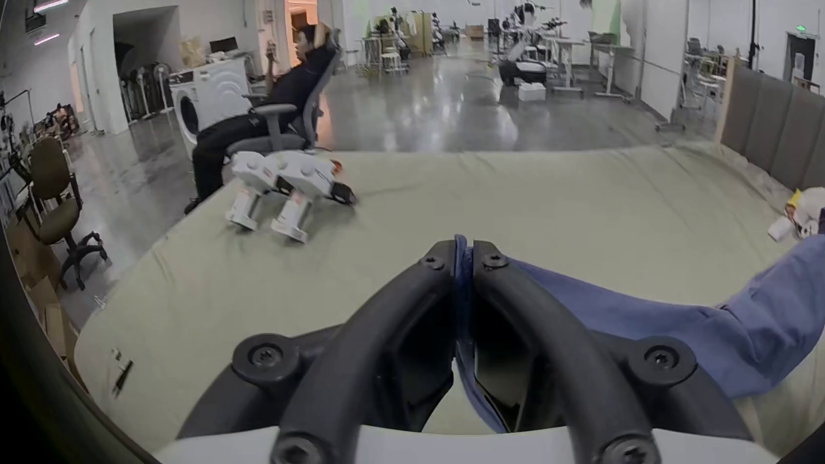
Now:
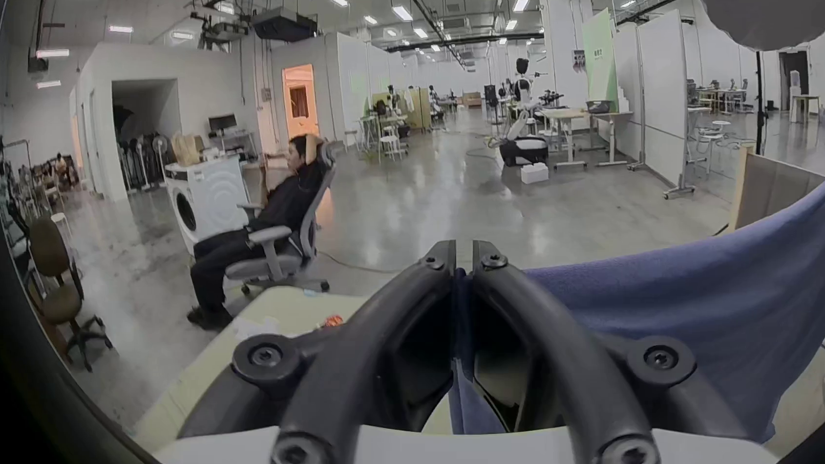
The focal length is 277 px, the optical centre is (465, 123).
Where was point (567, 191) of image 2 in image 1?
[562, 111]
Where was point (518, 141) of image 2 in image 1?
[517, 63]
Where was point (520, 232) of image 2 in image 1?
[513, 139]
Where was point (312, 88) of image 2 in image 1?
[315, 11]
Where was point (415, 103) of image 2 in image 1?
[417, 27]
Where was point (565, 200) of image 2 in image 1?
[560, 118]
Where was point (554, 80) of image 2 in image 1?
[559, 13]
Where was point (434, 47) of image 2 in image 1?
out of view
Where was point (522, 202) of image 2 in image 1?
[518, 117]
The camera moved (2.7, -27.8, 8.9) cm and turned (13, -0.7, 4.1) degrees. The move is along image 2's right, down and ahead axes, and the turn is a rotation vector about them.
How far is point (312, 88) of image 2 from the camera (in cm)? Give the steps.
Same point in image 1: (315, 11)
Lens distortion: too large to triangulate
Depth ≈ 614.7 cm
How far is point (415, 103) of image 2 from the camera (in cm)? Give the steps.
Same point in image 1: (417, 27)
Lens distortion: small
With the camera's turn undone = (417, 27) rotated by (-13, 0.7, -4.1) degrees = (419, 97)
Shift in y = 97 - 103 = -6 px, too small to triangulate
Depth ≈ 686.5 cm
